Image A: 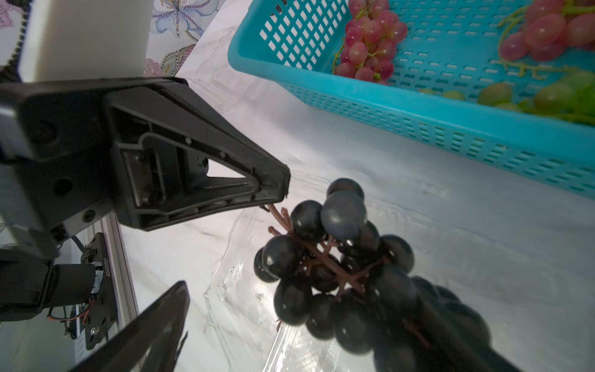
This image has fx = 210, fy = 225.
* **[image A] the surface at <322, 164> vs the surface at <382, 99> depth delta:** 4.9 in
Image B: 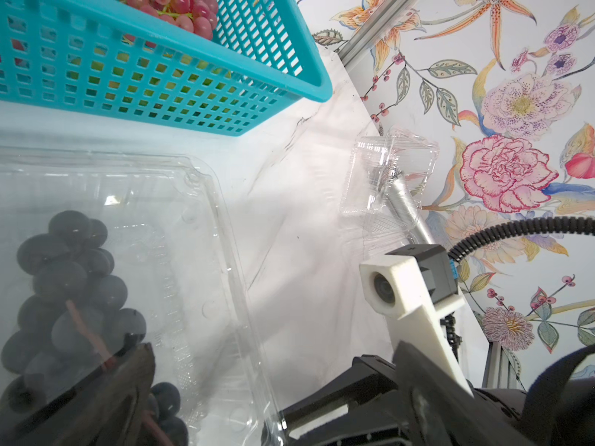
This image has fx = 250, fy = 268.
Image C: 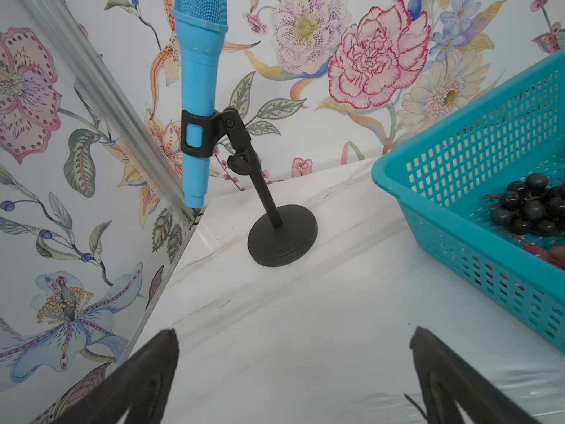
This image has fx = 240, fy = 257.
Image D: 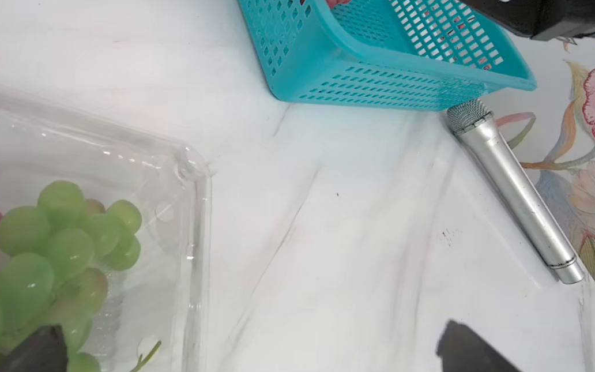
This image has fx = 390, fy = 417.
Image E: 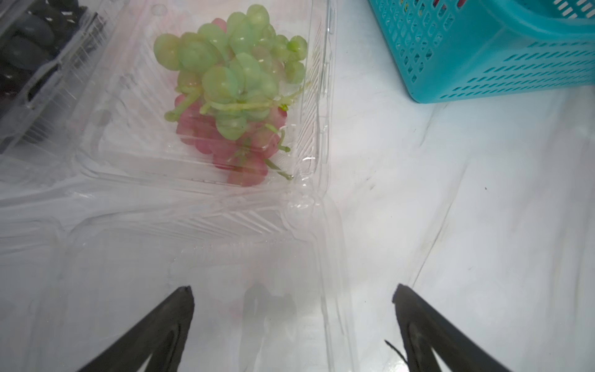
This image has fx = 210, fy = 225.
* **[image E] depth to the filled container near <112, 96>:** 6.8 in
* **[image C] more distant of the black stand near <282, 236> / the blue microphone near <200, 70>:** the black stand
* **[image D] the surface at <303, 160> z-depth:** 13.0 in
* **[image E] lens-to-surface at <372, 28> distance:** 9.6 in
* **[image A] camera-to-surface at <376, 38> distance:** 8.4 in
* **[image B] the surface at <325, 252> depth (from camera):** 12.1 in
